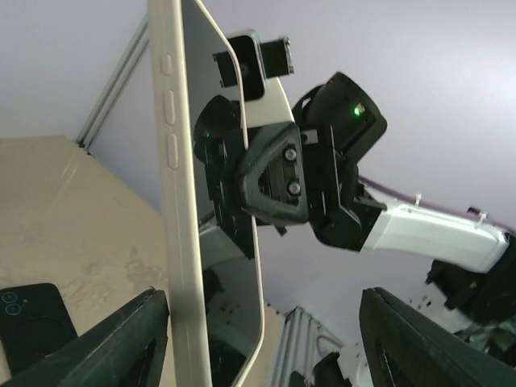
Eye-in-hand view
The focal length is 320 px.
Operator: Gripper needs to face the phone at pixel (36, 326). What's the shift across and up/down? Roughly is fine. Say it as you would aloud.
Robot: Left: twenty-eight centimetres, down: twenty-five centimetres.
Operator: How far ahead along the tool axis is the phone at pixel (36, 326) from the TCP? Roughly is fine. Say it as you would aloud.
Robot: Twenty-one centimetres.
